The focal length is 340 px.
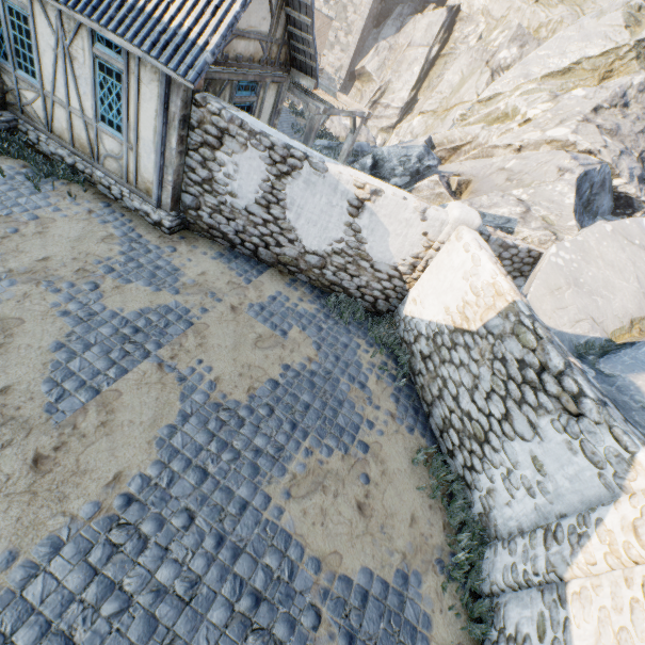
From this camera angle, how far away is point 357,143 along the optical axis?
17006 millimetres

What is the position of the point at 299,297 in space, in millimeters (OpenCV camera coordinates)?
(-580, -605, 8352)

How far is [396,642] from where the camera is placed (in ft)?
14.6

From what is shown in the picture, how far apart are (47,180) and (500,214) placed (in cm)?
1209

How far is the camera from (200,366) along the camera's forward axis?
604 cm

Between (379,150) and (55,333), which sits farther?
(379,150)

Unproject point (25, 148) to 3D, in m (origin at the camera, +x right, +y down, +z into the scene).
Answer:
(-6.92, -4.04, 7.78)

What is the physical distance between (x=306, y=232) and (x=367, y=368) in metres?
3.44

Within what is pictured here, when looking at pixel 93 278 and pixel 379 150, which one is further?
pixel 379 150

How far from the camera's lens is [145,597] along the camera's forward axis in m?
3.82

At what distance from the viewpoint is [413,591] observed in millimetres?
4915

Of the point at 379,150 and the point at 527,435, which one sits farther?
the point at 379,150

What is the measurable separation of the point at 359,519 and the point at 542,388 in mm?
3407

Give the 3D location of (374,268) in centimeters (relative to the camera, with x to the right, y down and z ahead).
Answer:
(126, -132, 824)

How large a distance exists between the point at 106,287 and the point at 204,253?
236 cm

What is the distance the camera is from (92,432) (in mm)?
4698

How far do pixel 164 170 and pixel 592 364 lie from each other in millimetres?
9170

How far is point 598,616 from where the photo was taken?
3714 millimetres

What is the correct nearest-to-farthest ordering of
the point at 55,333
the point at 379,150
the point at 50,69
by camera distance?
1. the point at 55,333
2. the point at 50,69
3. the point at 379,150

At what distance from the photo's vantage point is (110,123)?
23.9 feet

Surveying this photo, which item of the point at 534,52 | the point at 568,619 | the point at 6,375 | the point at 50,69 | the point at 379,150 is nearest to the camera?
the point at 568,619

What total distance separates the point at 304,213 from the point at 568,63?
22.2 metres

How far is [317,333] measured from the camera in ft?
25.4
